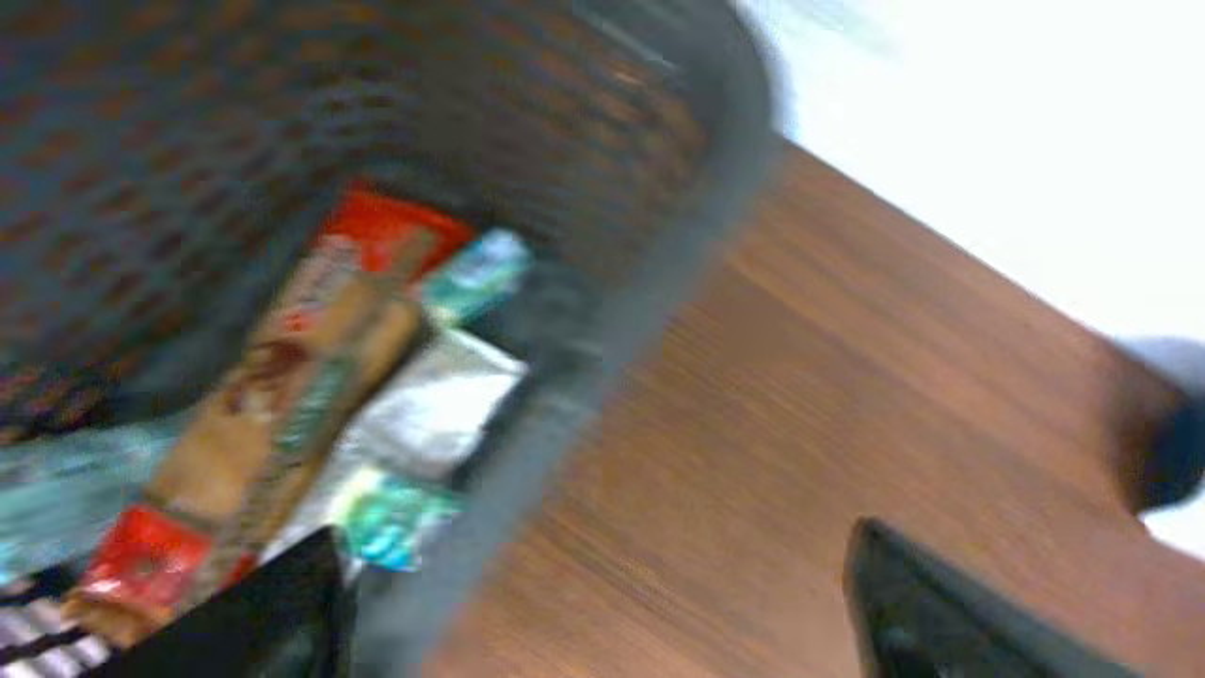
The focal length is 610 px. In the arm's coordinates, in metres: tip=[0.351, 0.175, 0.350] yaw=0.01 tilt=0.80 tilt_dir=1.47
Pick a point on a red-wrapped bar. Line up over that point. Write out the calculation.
Red-wrapped bar: at (283, 394)
Spot straight below the gripper: (541, 555)
Gap right in the picture ≈ -0.165 m
Gap up in the picture ≈ 0.092 m
Picture right, in the arm's axes = (cos(yaw), sin(yaw)) = (cos(0.01), sin(0.01)) = (1.000, 0.010)
Picture up, in the arm's axes = (-sin(yaw), cos(yaw)) = (-0.010, 1.000)
Move = gap right × picture right + gap up × picture up = -0.165 × (1.000, 0.010) + 0.092 × (-0.010, 1.000) = (-0.166, 0.090) m
Target = tip + move = (0.351, 0.175) + (-0.166, 0.090) = (0.185, 0.265) m
Length of the move = √((-0.166)² + 0.090²) = 0.189 m
Lined up to begin with (within 0.02 m)? 0.189 ≥ 0.02, so no
